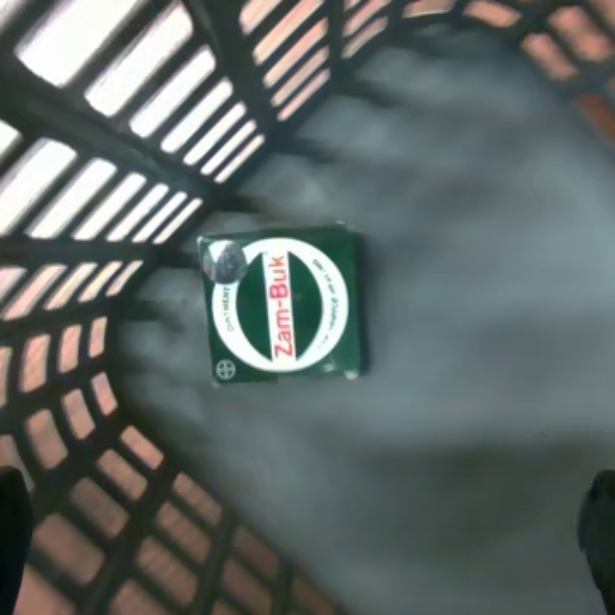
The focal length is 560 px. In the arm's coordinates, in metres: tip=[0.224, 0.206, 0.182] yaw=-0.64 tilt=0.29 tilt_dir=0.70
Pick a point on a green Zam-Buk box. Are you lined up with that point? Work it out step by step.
Green Zam-Buk box: at (284, 308)
Spot straight below the gripper: (283, 328)
Gap right in the picture ≈ 0.000 m
Gap up in the picture ≈ 0.008 m
Picture right, in the arm's axes = (cos(yaw), sin(yaw)) = (cos(-0.64), sin(-0.64)) = (0.802, -0.597)
Picture up, in the arm's axes = (-sin(yaw), cos(yaw)) = (0.597, 0.802)
Move = gap right × picture right + gap up × picture up = 0.000 × (0.802, -0.597) + 0.008 × (0.597, 0.802) = (0.005, 0.006) m
Goal = tip + move = (0.224, 0.206) + (0.005, 0.006) = (0.229, 0.212) m
Length of the move = √(0.005² + 0.006²) = 0.008 m
Lined up (within 0.02 m)? 0.008 < 0.02, so yes
